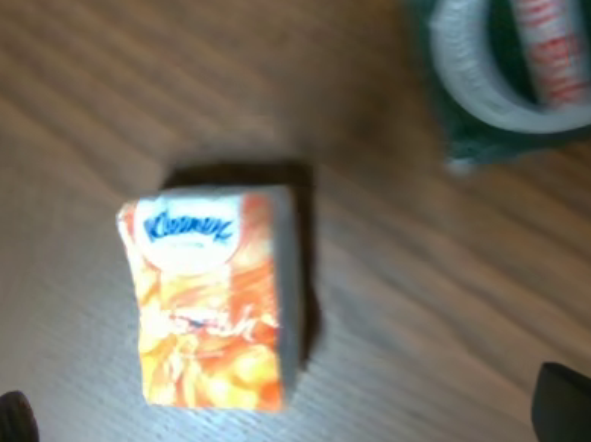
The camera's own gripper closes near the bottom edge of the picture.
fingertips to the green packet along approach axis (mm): 67
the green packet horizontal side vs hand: right
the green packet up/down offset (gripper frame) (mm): up: 62
